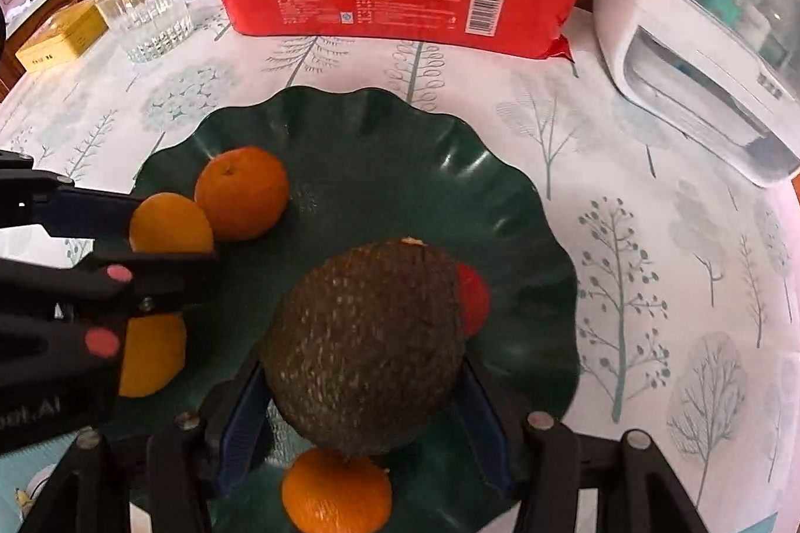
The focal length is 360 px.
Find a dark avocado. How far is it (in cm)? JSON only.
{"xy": [362, 348], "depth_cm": 8.5}
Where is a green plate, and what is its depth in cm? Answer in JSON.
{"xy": [375, 168], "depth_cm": 18.0}
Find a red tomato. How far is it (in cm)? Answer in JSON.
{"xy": [473, 293], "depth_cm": 11.5}
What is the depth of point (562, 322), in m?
0.132
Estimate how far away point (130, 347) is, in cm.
11.3
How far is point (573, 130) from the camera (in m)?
0.202
